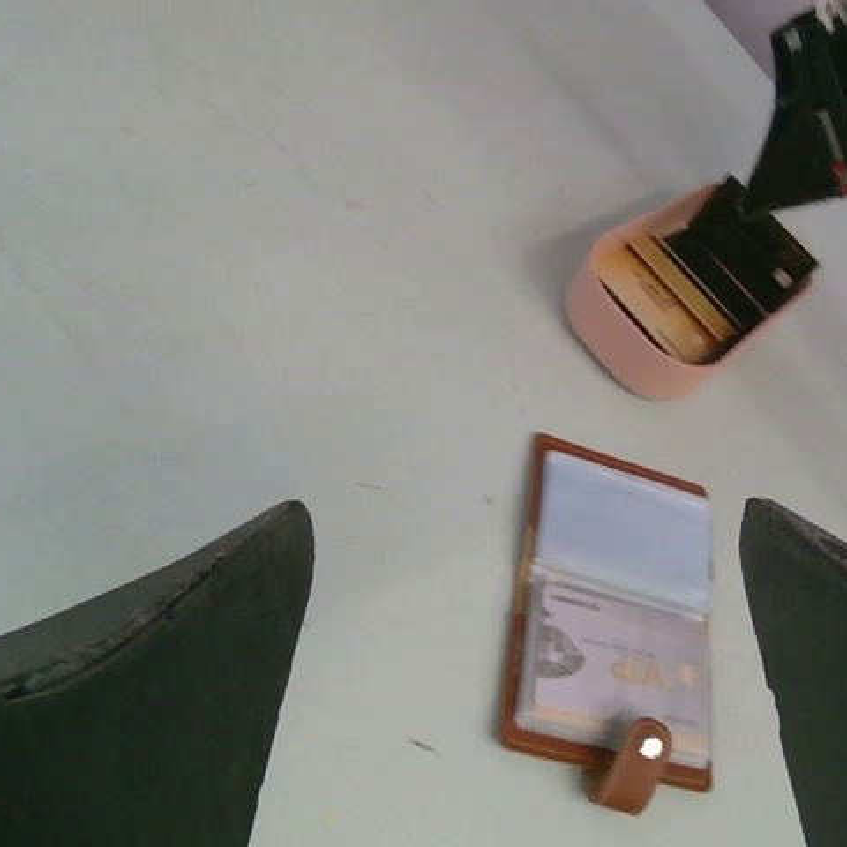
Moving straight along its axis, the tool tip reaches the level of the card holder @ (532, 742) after 16 mm.
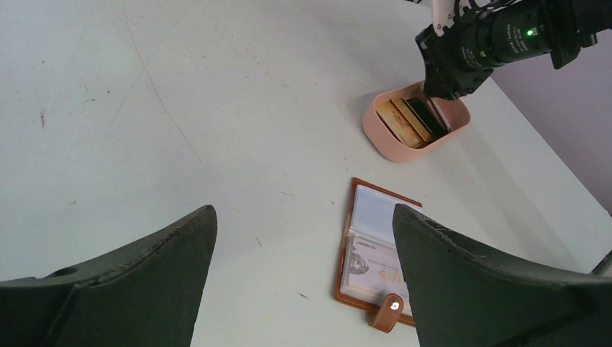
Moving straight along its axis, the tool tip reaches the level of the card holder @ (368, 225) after 105 mm.
